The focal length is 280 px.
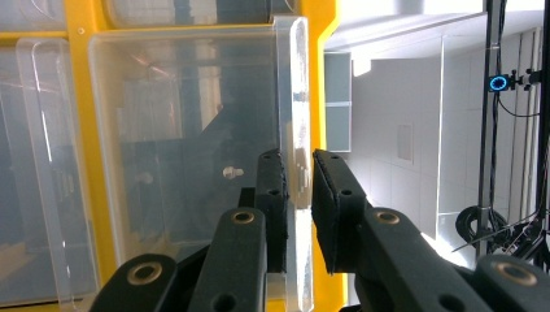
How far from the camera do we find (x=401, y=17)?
1392mm

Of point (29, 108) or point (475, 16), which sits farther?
point (475, 16)

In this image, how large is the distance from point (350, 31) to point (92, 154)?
1.73 metres

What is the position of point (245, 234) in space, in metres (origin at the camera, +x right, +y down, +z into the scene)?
(-0.006, 0.018, 0.064)

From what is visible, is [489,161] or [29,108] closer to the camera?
[29,108]

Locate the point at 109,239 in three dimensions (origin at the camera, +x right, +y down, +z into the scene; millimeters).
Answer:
(-60, 31, 103)

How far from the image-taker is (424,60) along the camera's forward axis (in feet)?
6.66

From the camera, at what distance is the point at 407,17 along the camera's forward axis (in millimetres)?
1394

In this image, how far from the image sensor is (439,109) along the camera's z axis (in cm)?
198.6

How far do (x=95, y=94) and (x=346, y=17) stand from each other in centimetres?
149.8

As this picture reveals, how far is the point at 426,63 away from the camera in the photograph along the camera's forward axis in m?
2.02

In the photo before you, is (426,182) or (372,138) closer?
(426,182)

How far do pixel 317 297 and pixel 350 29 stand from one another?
1.67 m

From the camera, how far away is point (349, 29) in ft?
5.07

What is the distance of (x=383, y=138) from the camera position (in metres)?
2.53

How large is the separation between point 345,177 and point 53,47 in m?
0.12

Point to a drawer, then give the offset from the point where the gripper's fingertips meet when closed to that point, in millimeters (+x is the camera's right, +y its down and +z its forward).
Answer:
[188,117], offset (-39, -20, -12)

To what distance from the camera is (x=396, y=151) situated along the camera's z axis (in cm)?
241.0
